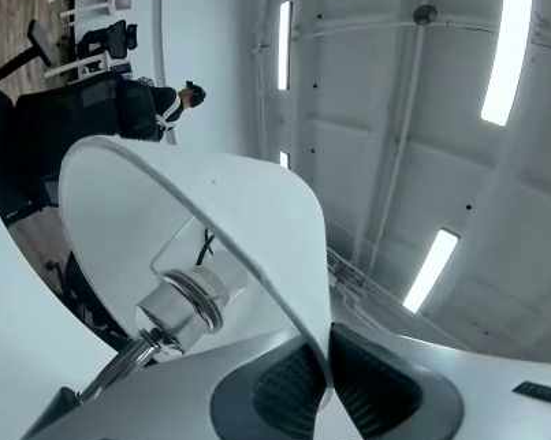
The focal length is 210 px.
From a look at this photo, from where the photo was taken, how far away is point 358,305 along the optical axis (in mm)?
2926

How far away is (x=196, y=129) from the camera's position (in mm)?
3524

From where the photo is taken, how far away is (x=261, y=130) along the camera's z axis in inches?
153.98

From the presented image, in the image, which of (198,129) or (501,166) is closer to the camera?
(501,166)

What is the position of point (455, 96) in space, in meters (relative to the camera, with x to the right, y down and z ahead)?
(1.792, -1.341, 1.444)

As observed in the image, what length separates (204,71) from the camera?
3106 millimetres

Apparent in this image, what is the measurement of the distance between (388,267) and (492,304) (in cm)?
167.3

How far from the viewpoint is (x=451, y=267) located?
208.1 centimetres

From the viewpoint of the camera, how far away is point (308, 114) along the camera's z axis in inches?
125.01

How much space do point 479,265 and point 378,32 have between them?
126.13 inches

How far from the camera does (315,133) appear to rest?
10.605 ft

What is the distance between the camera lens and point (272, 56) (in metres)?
3.04

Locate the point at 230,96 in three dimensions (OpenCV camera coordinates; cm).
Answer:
(-88.7, -220.4, 350.4)

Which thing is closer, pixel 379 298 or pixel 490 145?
pixel 490 145

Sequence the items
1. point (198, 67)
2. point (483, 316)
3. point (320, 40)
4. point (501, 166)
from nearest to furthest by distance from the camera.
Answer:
point (501, 166)
point (483, 316)
point (320, 40)
point (198, 67)

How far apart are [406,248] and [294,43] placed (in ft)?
11.46

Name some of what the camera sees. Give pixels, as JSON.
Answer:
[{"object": "white shade", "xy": [216, 219]}]

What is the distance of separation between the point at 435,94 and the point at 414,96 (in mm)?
246
